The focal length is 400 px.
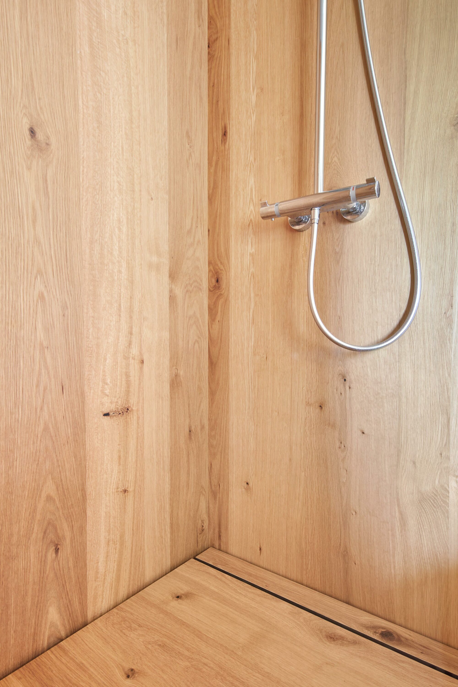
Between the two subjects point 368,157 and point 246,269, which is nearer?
point 368,157

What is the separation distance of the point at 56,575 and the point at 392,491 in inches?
27.9

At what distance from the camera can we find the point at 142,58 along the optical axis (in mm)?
932

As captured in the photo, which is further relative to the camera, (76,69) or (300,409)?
(300,409)

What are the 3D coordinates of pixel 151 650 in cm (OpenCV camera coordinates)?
(-15, 61, 79)

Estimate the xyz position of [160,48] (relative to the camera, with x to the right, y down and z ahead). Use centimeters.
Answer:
(-17, -72, 97)

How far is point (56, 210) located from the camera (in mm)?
772

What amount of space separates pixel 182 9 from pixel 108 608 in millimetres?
1478

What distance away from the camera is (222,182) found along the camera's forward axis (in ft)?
3.67

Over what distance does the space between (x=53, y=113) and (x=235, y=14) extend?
0.63 m

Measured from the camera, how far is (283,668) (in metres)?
0.76

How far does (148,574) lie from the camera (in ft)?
3.26

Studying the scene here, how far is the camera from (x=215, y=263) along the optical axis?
1.14 metres

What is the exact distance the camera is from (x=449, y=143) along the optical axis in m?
0.76

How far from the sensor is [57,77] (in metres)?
0.76

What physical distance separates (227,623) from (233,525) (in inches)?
11.1

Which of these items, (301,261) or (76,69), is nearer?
(76,69)

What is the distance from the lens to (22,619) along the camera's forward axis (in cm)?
74

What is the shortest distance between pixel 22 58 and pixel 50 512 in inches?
33.1

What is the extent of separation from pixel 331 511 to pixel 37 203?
0.91 m

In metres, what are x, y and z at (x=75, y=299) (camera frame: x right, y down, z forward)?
(-0.31, -0.09, 0.82)
